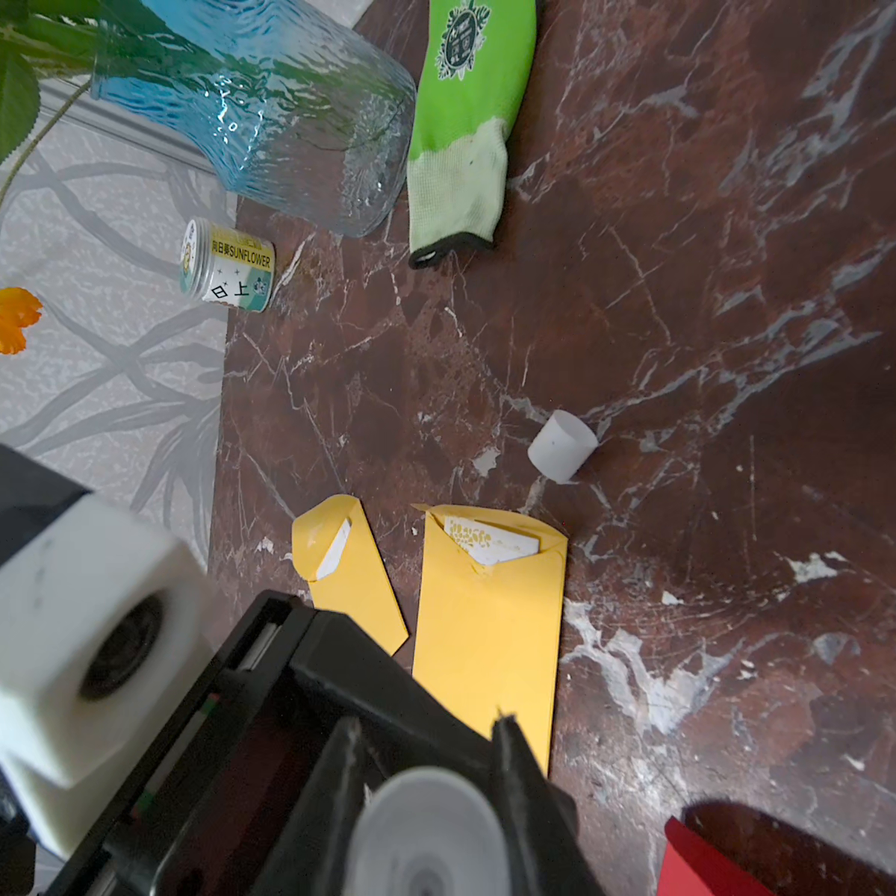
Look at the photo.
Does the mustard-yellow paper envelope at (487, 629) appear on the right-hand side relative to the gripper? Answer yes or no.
Yes.

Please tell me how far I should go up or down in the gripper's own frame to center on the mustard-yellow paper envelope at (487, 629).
The up/down offset of the mustard-yellow paper envelope at (487, 629) from the tool axis, in the gripper frame, is 4.7 inches down.

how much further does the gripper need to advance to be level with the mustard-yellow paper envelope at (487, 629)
The mustard-yellow paper envelope at (487, 629) is 5.7 inches ahead.

